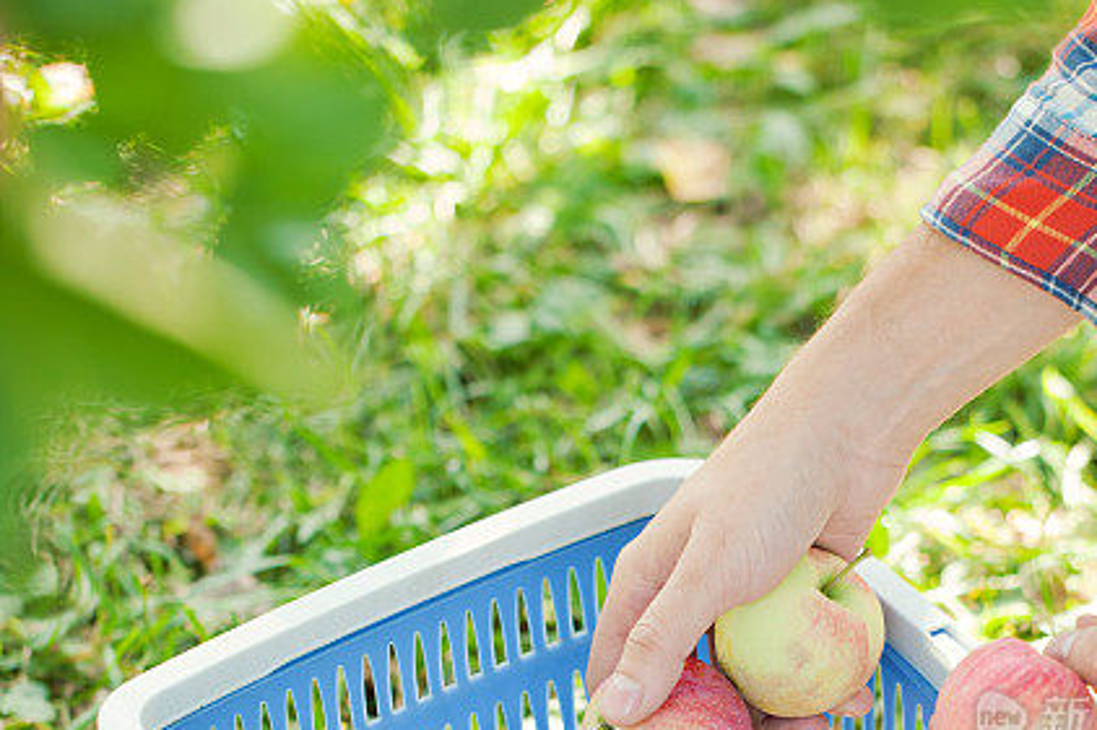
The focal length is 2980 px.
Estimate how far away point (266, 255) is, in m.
0.609
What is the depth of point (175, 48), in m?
0.602
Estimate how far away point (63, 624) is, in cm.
141.3
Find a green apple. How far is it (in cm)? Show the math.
Location: (804, 640)
Endpoints: (739, 687), (872, 591)
Apparent size = sqrt((872 - 739)**2 + (687 - 591)**2) = 164 px
Real size ~ 6.2 cm
Distance from the camera = focal length * real size / apparent size = 2980 * 6.2 / 164 = 112.7 cm
